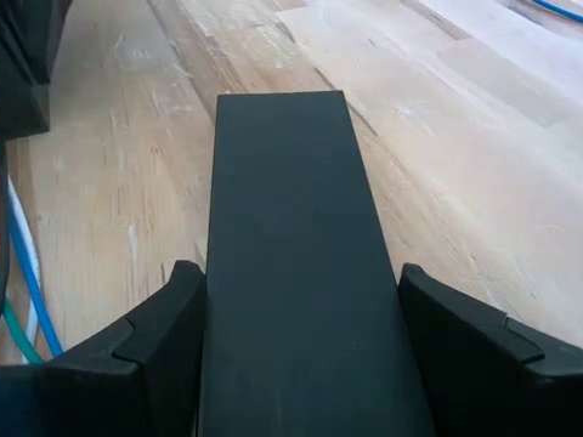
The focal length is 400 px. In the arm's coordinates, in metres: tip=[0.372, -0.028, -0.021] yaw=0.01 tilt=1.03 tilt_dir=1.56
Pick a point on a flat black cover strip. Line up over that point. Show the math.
Flat black cover strip: pixel (292, 254)
Going straight down, the gripper lands at: (311, 287)
Error right in the picture ≈ -0.006 m
Error up in the picture ≈ 0.001 m
Picture right, in the arm's axes = (cos(yaw), sin(yaw)) = (cos(0.01), sin(0.01)) = (1.000, 0.010)
Picture up, in the arm's axes = (-sin(yaw), cos(yaw)) = (-0.010, 1.000)
Move = error right × picture right + error up × picture up = -0.006 × (1.000, 0.010) + 0.001 × (-0.010, 1.000) = (-0.006, 0.001) m
Goal = tip + move = (0.372, -0.028) + (-0.006, 0.001) = (0.366, -0.027) m
Distance to move = √((-0.006)² + 0.001²) = 0.006 m
Lined up already (within 0.02 m)? 0.006 < 0.02, so yes
